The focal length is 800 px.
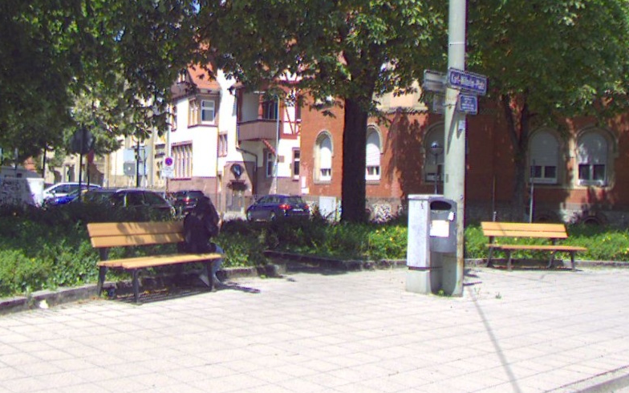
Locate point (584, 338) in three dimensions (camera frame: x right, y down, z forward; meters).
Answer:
(2.63, 1.38, 8.75)

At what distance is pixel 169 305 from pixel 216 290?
1441 millimetres

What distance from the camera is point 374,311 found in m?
9.21

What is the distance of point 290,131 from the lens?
184ft

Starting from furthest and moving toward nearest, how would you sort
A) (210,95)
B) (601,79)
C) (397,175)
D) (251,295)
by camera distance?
(210,95) > (397,175) > (601,79) > (251,295)

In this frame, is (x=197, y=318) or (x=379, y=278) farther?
(x=379, y=278)

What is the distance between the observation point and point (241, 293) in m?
9.69

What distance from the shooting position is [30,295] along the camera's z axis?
302 inches

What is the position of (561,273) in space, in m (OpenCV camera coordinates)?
(4.17, 1.30, 15.08)

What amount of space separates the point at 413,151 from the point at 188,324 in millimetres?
30872

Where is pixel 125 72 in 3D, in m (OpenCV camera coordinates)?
(-3.52, -2.24, 14.61)

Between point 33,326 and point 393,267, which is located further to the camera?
point 393,267

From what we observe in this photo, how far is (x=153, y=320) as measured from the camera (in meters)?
7.53

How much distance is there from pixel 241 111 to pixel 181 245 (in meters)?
48.6

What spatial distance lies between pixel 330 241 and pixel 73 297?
7.89m

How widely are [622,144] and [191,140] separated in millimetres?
32100

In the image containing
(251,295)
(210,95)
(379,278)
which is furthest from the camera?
(210,95)

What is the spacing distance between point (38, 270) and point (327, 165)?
3567 cm

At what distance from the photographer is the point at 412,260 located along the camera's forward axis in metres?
11.6

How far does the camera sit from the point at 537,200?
35865 millimetres

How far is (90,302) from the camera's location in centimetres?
814

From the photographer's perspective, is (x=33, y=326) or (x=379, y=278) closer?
(x=33, y=326)

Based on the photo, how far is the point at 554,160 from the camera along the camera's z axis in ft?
128
